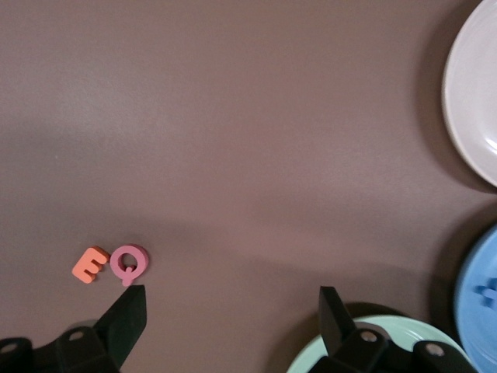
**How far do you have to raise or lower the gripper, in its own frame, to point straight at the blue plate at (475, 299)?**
down: 58 millimetres

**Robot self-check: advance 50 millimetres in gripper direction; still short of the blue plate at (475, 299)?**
yes

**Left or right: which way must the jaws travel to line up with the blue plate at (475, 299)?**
right

